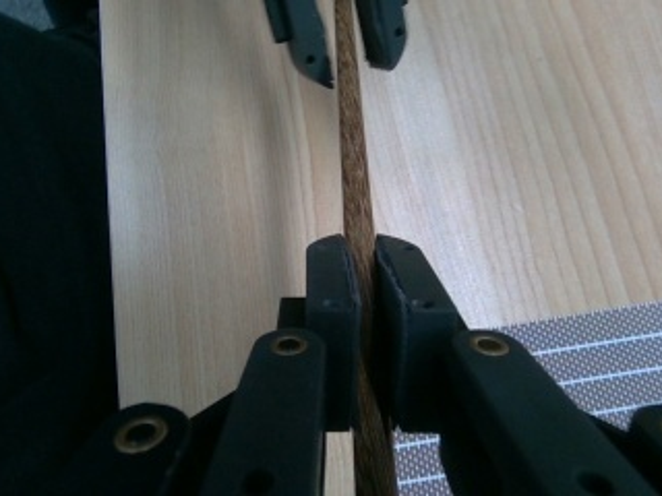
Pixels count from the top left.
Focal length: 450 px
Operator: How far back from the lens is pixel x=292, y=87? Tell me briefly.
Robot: Pixel x=292, y=87 lies at roughly 207 mm from the camera.
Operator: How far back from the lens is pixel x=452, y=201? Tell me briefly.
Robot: Pixel x=452, y=201 lies at roughly 196 mm from the camera.
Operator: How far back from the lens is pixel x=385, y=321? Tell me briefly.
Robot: Pixel x=385, y=321 lies at roughly 89 mm from the camera.
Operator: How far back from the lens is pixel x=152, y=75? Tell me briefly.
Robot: Pixel x=152, y=75 lies at roughly 206 mm from the camera.
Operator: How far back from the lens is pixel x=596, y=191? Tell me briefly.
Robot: Pixel x=596, y=191 lies at roughly 199 mm from the camera.
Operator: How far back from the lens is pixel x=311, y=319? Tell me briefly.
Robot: Pixel x=311, y=319 lies at roughly 78 mm from the camera.
